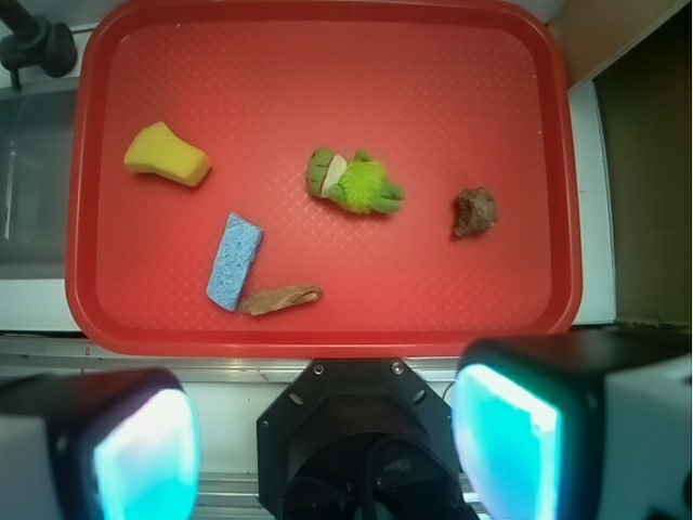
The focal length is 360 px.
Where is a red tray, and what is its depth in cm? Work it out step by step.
Location: (326, 337)
Endpoints: (72, 179), (574, 179)
Apparent size = 574 − 72 = 502 px
Actual size ≈ 40.5 cm
Distance from the camera = focal length × actual size / apparent size = 360 × 40.5 / 502 = 29.0 cm
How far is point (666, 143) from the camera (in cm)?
23.5
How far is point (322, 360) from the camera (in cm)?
26.7
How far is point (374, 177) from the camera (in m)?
0.26
